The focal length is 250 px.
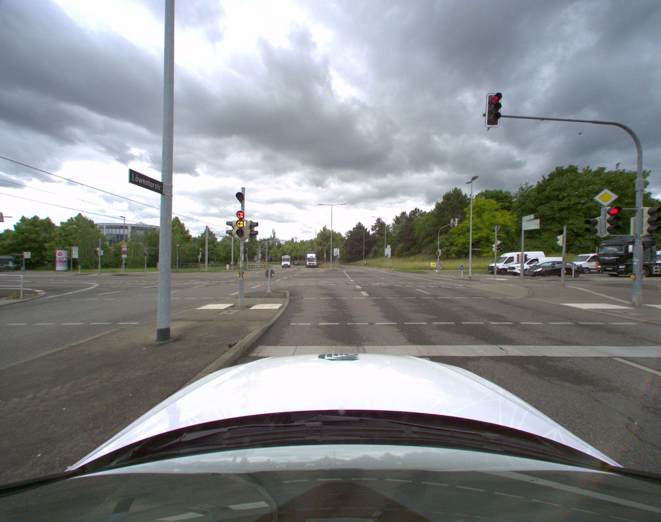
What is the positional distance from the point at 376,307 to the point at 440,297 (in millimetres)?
3612

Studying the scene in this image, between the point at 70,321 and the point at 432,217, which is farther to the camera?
the point at 432,217

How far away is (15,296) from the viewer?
38.0 ft

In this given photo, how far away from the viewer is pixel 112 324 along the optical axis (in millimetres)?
6084

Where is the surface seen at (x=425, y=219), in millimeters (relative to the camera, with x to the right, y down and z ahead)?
(21019, -9191, 57564)

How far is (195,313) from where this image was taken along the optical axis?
278 inches

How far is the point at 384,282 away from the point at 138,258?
48.5 m

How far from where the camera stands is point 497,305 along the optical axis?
8.21m

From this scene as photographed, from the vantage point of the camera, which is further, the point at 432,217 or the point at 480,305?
the point at 432,217

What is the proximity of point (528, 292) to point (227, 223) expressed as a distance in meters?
12.9

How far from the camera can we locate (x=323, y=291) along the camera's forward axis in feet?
39.4

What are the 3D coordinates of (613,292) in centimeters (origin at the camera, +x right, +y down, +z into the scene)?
(1208, 143, 1071)

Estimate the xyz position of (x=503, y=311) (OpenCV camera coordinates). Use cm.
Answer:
(494, 151, 727)

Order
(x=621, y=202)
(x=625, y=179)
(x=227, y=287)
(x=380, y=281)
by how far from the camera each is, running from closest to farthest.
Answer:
(x=227, y=287), (x=380, y=281), (x=625, y=179), (x=621, y=202)

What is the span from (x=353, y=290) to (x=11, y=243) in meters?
76.5

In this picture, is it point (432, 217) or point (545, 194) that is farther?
point (432, 217)

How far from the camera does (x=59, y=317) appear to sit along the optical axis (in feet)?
22.5

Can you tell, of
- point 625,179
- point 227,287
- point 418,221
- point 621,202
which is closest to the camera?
point 227,287

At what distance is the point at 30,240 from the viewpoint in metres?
52.1

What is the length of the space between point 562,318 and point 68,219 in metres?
79.7

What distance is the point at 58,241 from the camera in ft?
167

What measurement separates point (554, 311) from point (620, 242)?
2384 cm

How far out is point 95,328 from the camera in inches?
226
